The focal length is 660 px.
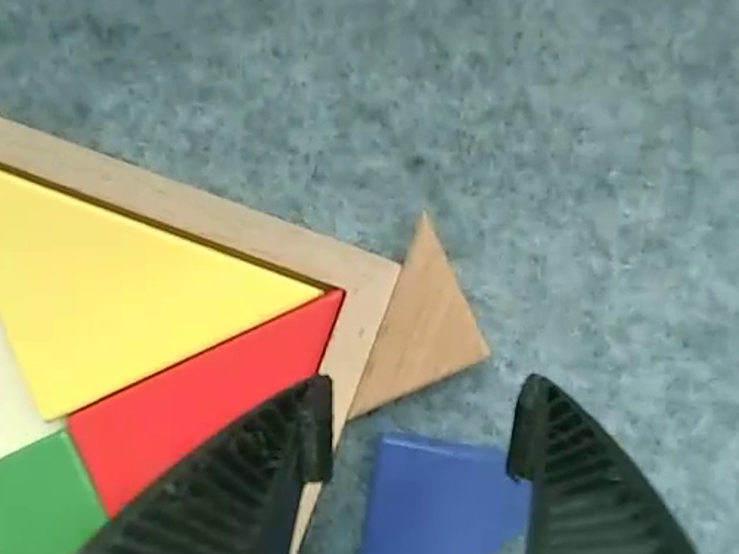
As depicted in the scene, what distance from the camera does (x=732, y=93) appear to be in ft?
0.487

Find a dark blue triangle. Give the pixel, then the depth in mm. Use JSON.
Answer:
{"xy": [432, 520], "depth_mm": 143}

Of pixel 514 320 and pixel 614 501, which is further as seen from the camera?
pixel 514 320

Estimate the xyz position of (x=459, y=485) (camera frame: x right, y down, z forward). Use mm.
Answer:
(19, 45, 143)

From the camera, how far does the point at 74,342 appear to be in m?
0.149

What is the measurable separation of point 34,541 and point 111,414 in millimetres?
34

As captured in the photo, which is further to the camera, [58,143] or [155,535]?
[58,143]

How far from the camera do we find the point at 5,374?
0.158 metres

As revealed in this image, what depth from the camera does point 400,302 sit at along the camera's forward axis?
0.145m

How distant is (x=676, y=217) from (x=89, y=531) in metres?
0.149

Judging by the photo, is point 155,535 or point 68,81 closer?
point 155,535

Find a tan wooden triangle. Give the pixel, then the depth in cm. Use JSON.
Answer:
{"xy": [418, 321], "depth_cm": 14.4}

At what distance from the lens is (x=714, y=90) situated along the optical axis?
149mm

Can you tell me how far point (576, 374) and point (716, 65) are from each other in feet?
0.251

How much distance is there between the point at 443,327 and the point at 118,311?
72 millimetres

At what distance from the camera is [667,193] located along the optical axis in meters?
0.149

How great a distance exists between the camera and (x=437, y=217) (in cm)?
15.3

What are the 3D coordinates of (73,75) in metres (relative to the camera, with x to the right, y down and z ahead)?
(-0.071, -0.048, 0.160)

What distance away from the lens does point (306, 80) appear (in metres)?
0.156
